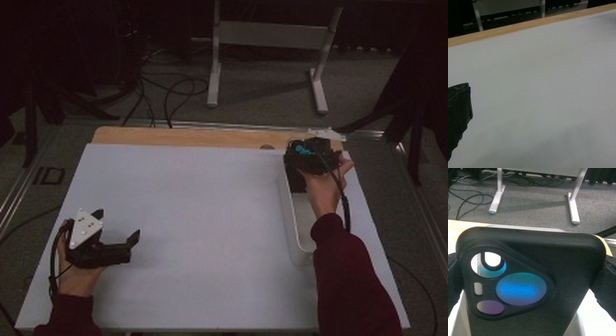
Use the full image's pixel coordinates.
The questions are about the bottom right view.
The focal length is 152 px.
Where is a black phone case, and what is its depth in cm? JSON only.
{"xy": [530, 287], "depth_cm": 8.4}
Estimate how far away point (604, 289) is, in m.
0.08
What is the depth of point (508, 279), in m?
0.08
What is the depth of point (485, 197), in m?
1.55
